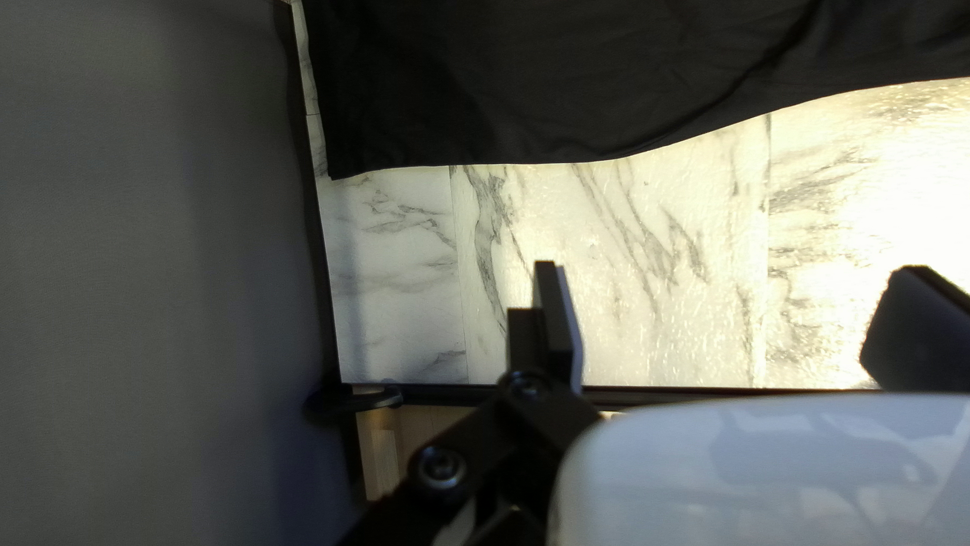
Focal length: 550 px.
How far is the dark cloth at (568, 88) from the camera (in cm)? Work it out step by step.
Real span ≈ 51.3 cm
Endpoints: (318, 88), (857, 88)
Apparent span = 857 − 318 = 539 px
Depth = focal length × real span / apparent span = 550 × 51.3 / 539 = 52.3 cm
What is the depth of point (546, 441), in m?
0.091
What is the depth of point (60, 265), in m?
0.368
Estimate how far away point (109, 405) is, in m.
0.401
